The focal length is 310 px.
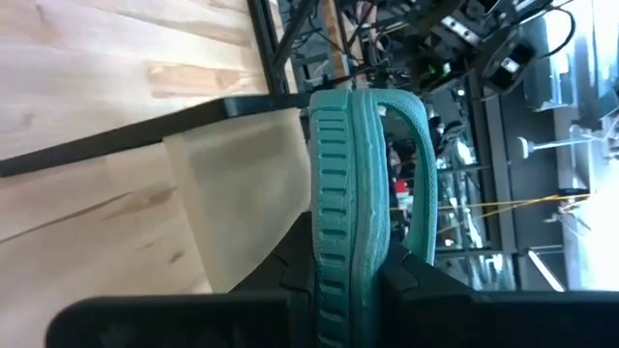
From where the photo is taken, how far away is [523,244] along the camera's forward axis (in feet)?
14.522

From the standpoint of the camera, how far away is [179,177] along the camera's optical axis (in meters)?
0.170

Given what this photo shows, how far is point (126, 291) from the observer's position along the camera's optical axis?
0.924ft

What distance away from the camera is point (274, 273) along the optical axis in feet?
0.217

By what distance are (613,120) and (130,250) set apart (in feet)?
13.262

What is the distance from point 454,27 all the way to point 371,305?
1.331 ft

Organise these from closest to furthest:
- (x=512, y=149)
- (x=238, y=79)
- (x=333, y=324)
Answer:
(x=333, y=324), (x=238, y=79), (x=512, y=149)

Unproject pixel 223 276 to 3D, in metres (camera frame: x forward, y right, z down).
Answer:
(0.182, -0.048, 0.061)

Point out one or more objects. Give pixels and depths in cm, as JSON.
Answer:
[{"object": "slide sole", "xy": [334, 194], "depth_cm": 7.9}]

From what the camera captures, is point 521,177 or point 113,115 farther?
point 521,177

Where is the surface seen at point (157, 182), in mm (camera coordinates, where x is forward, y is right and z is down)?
(337, -162, 11)

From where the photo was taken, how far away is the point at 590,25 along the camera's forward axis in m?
2.849

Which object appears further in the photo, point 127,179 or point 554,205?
point 554,205

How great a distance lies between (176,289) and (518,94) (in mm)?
4926

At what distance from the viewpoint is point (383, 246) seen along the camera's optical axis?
7.4cm

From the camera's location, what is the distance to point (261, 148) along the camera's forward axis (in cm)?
25.3

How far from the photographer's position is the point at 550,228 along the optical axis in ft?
14.063

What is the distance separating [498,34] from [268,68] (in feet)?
1.376
